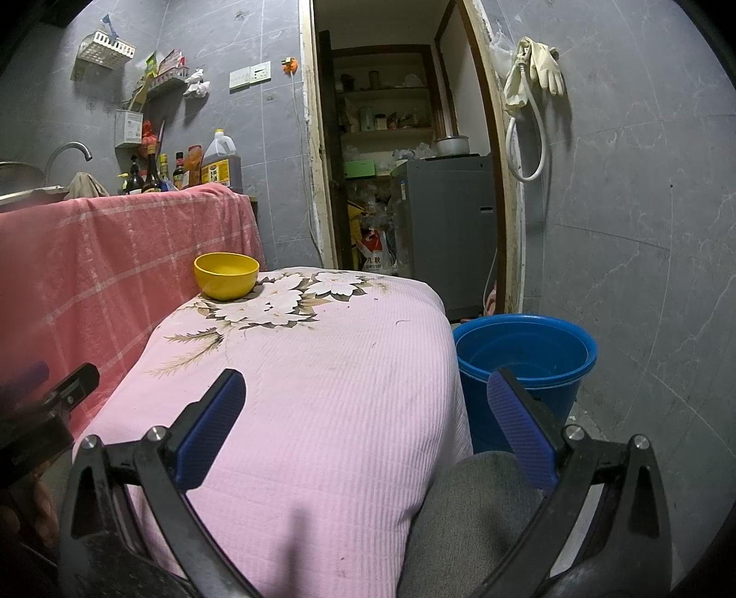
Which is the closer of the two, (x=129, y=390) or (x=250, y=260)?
(x=129, y=390)

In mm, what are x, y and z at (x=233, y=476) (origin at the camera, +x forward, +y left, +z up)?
(153, 91, -129)

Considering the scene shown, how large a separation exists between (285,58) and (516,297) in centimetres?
130.2

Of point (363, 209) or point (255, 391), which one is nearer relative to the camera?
point (255, 391)

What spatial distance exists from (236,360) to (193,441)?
259 millimetres

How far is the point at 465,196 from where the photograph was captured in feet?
4.141

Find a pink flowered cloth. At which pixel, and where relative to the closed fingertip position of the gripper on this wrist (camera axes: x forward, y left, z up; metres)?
(322, 391), offset (0.120, 0.038, -0.055)

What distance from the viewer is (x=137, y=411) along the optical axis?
0.662ft

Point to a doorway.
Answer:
(405, 161)

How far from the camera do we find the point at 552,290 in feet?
2.943

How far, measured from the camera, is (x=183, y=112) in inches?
31.91

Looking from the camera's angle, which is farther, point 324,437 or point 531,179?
point 531,179

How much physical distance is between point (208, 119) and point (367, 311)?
3.299ft

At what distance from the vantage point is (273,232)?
3.139 ft

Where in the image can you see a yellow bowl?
(226, 275)

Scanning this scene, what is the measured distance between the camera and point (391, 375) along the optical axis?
281 millimetres

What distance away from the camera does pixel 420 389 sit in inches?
10.38

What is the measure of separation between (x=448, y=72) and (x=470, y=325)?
2.058 metres

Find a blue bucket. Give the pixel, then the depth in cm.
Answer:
[524,363], 52.5 cm

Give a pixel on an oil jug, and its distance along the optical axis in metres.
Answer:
(221, 161), 0.740 metres

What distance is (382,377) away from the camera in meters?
0.276

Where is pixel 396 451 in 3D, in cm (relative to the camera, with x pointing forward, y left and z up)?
(19.1, -2.6, -12.2)

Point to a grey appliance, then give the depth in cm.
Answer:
(446, 230), 130.5 cm
